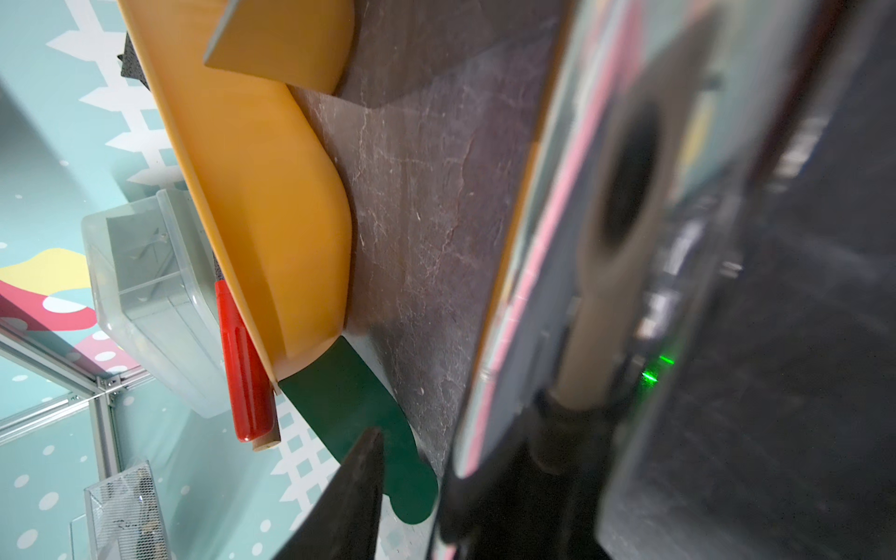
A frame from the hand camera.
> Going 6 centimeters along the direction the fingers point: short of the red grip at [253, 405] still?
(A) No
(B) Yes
B
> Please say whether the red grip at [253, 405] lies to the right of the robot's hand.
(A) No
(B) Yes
A
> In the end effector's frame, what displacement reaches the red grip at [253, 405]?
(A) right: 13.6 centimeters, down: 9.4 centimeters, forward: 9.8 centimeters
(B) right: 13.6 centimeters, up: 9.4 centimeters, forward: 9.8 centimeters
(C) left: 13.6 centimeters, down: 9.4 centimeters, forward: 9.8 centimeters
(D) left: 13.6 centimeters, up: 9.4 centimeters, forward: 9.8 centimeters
C
